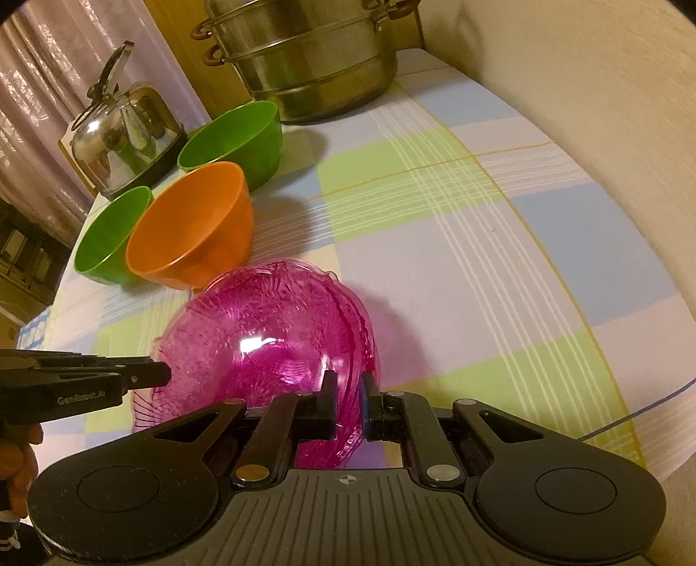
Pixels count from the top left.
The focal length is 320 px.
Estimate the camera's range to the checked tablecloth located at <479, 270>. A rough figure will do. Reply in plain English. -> I'd say 25 centimeters.
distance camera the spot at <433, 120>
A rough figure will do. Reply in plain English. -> Maybe 38 centimeters.
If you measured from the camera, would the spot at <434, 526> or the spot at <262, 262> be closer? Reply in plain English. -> The spot at <434, 526> is nearer.
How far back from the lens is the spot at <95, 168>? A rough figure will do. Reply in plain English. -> 45 centimeters, roughly.
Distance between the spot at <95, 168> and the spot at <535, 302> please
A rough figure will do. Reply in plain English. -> It's about 72 centimeters.
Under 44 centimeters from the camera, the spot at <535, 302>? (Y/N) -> Y
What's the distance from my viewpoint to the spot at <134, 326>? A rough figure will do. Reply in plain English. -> 34 centimeters.
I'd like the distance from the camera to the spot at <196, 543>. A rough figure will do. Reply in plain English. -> 4 centimeters, roughly.
